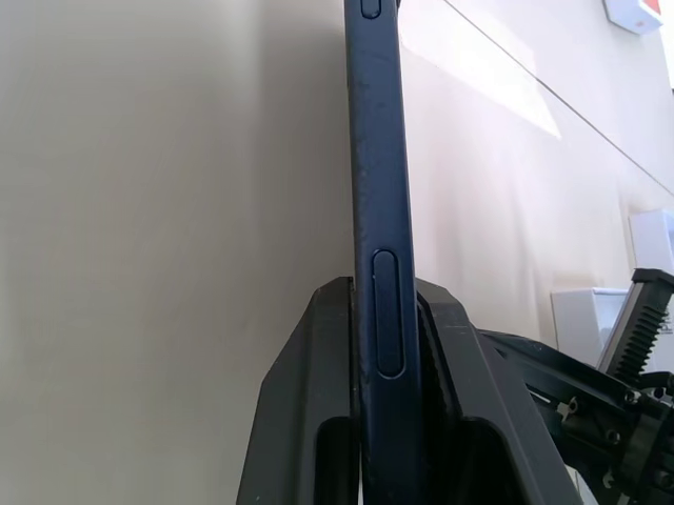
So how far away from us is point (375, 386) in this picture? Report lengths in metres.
0.063
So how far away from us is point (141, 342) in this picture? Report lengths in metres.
0.104
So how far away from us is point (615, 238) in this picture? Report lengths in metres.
0.361
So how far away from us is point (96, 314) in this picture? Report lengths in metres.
0.101
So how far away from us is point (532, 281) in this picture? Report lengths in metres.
0.252
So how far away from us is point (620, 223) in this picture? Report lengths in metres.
0.379
